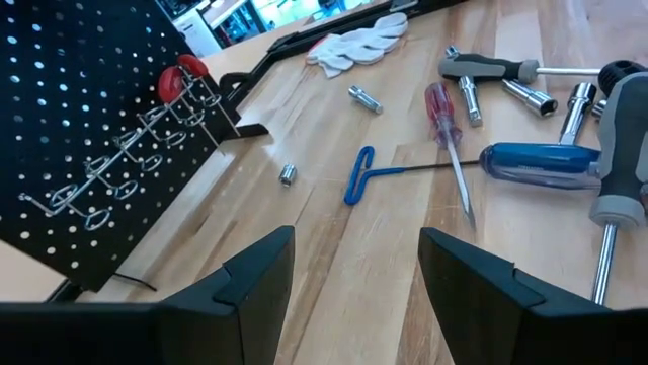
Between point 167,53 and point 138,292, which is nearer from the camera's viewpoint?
point 138,292

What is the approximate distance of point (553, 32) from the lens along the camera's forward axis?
1.192ft

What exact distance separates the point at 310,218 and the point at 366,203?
0.190 feet

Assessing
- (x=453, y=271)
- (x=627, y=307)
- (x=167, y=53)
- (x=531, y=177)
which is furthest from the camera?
(x=167, y=53)

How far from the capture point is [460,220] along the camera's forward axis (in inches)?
9.77

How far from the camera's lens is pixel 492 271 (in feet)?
0.237

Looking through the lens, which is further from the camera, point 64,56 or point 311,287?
point 64,56

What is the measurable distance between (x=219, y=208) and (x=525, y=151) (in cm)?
33.0

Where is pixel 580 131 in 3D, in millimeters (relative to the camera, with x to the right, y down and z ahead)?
(200, -43, 256)

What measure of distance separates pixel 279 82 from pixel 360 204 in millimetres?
409

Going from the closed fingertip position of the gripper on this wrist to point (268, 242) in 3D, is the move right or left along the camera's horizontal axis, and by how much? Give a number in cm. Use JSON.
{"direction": "left", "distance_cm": 2.6}

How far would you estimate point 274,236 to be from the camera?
0.096 meters

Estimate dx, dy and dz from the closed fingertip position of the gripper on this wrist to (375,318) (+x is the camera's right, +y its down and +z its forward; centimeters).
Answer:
(2.2, 7.2, 11.3)

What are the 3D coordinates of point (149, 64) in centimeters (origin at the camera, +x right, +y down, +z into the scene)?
(-21.0, -14.3, 38.4)

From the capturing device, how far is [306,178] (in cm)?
37.1

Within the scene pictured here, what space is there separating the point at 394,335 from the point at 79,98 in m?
0.367

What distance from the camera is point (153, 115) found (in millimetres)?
385

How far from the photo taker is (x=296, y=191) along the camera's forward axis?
36.4 cm

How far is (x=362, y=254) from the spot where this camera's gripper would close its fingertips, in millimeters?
160

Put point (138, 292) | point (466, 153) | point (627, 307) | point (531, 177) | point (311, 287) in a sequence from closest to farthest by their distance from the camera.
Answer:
point (627, 307) → point (531, 177) → point (311, 287) → point (466, 153) → point (138, 292)

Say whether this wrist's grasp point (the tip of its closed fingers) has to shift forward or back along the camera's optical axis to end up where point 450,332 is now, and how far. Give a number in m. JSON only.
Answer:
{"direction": "back", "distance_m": 0.025}

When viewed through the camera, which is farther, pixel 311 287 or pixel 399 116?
pixel 399 116

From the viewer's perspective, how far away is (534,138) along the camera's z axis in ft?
0.892

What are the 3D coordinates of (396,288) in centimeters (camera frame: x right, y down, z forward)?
(4.9, 7.3, 23.2)

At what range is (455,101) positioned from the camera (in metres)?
0.352

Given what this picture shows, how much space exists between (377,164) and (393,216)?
2.92 inches

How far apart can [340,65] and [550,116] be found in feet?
1.108
